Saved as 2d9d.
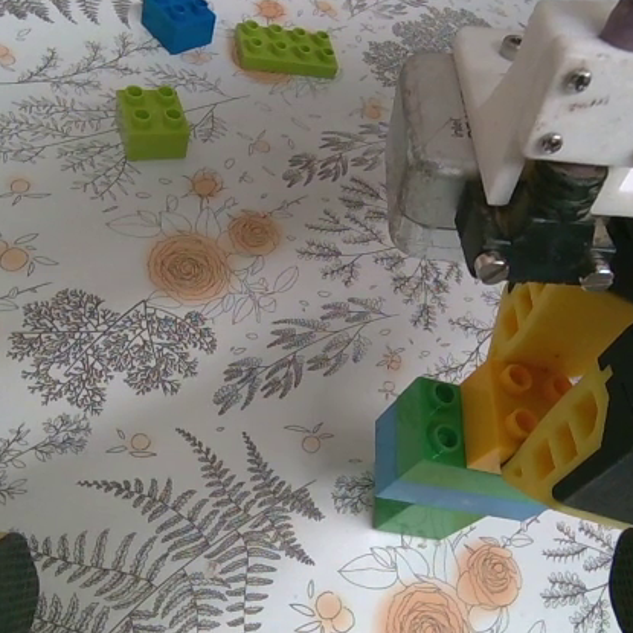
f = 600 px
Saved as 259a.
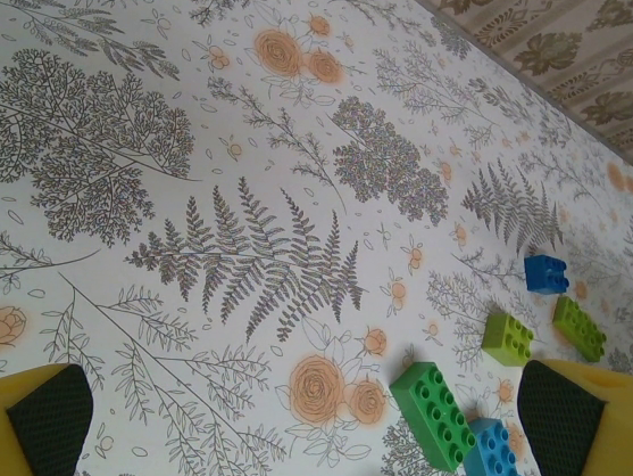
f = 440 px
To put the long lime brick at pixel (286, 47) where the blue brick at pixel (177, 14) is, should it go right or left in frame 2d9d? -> Left.
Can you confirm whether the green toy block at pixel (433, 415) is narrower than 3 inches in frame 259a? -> Yes.
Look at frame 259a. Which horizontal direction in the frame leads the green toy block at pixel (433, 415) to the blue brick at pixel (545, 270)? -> Right.
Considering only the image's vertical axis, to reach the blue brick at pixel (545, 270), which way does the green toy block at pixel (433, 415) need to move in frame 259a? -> Up.
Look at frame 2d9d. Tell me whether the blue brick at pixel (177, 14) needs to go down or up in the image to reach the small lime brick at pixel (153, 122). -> Down.
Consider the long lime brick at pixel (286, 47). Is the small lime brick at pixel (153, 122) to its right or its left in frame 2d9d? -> Left.
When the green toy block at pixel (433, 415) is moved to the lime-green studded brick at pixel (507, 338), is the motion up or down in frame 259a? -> Up.
